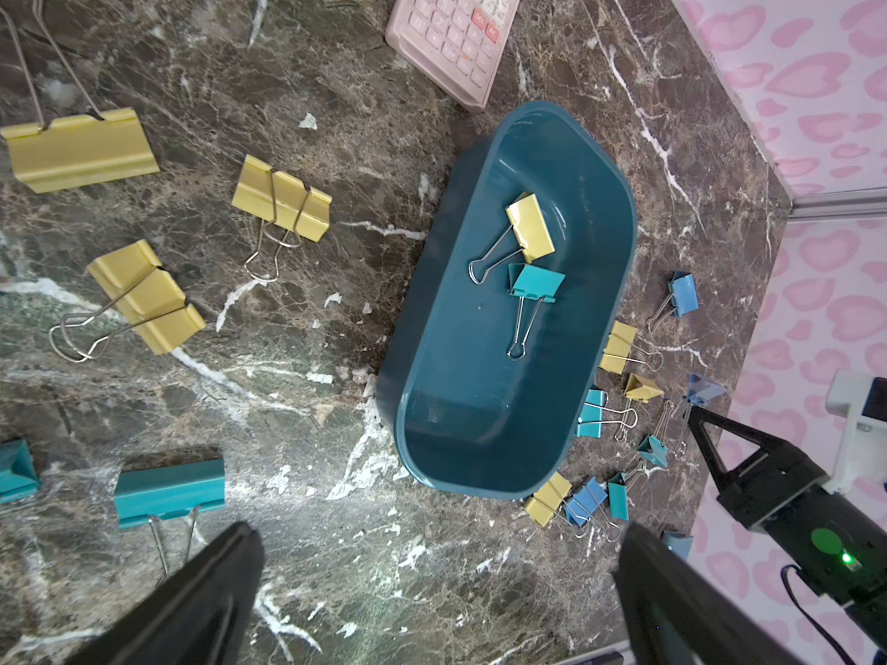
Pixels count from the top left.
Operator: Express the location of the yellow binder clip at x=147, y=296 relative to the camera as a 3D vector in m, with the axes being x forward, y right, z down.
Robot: 0.186, -0.144, -0.016
